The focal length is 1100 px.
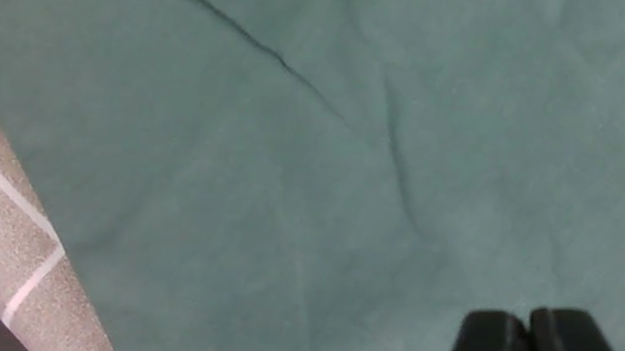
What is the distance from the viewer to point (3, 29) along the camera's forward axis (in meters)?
0.315

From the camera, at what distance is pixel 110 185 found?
0.305 metres

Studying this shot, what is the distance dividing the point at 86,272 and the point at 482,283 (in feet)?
0.352

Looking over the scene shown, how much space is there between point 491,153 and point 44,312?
133 millimetres

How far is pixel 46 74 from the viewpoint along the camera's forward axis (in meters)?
0.312

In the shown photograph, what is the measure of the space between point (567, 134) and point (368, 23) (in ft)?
0.194

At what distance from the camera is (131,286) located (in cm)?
30.4

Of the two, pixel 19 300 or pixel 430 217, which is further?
pixel 19 300

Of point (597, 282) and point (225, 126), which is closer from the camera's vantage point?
point (597, 282)

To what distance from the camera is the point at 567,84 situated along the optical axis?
0.848 ft

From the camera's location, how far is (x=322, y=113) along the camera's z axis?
0.928 feet

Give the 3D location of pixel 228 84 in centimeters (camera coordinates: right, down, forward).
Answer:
(-2.2, -2.4, 29.5)

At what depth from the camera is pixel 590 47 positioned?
0.258 meters

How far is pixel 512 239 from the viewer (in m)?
0.264

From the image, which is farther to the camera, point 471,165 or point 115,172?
point 115,172

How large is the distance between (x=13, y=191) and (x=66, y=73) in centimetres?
3.6

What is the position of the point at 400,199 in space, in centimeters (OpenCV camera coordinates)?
(2.2, 0.6, 27.4)

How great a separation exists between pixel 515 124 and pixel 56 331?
140 mm

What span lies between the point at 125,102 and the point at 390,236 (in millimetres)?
82

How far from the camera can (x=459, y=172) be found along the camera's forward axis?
268 mm

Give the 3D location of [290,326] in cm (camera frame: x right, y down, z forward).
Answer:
(-0.5, 3.8, 28.7)
